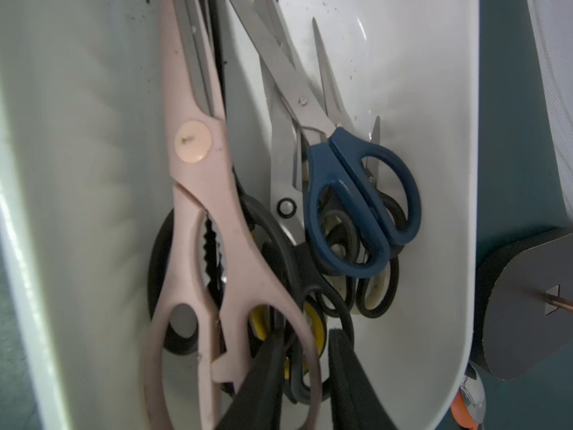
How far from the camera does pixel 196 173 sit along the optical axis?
0.310 feet

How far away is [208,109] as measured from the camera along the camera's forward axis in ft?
0.311

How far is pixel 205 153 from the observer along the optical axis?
9.4 cm

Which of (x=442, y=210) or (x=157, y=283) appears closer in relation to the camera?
(x=157, y=283)

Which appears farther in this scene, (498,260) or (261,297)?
(498,260)

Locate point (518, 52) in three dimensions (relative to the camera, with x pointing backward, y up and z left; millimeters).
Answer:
(-246, 161, -247)

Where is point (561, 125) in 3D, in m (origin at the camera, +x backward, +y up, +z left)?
(-0.258, 0.093, -0.308)

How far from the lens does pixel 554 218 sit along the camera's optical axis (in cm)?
29.0

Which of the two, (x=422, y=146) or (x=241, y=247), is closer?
(x=241, y=247)

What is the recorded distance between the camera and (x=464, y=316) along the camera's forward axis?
0.433 feet

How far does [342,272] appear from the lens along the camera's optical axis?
12.3 centimetres

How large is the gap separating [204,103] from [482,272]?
0.939 ft

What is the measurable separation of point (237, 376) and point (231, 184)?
0.068m

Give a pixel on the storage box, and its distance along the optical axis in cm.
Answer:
(433, 111), 13.5 cm

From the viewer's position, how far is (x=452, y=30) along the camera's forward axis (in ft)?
0.390

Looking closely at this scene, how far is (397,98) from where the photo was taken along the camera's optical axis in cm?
15.0

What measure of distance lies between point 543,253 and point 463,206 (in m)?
0.235

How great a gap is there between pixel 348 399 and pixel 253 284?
0.153 feet
